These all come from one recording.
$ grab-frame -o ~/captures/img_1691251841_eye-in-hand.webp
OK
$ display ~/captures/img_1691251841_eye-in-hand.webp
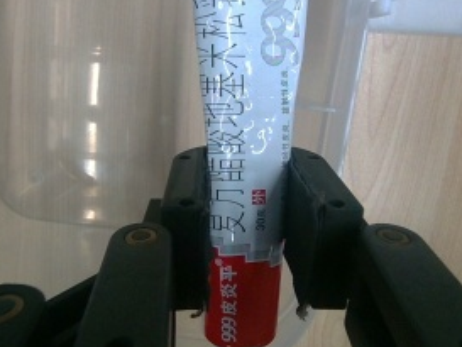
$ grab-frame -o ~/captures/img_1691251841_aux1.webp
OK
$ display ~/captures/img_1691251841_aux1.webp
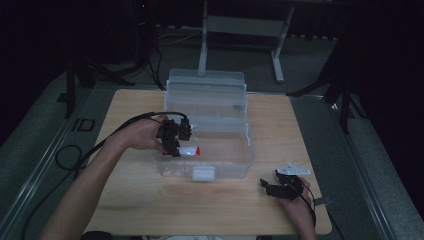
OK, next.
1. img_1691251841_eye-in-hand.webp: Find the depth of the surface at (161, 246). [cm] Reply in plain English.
Depth: 7.1 cm.
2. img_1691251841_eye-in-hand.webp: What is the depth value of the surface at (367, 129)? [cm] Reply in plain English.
21.9 cm or so.
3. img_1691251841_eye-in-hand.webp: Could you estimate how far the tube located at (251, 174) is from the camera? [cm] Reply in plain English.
I'd say 9.1 cm.
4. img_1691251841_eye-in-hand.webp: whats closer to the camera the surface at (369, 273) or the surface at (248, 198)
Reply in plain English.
Going with the surface at (369, 273).
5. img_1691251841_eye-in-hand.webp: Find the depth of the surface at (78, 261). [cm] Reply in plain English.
24.2 cm or so.
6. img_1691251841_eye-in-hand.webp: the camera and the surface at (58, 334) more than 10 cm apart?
No.
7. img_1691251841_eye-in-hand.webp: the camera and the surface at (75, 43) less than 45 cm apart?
Yes.
